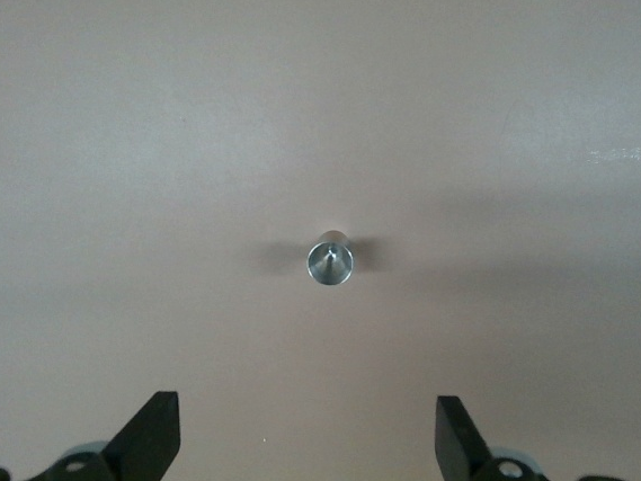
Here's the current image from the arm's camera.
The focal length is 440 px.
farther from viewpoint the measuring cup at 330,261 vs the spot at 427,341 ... The spot at 427,341
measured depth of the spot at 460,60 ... 53.0 cm
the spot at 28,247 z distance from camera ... 60.2 cm
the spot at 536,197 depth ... 55.0 cm
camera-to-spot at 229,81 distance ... 55.1 cm
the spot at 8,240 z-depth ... 60.2 cm
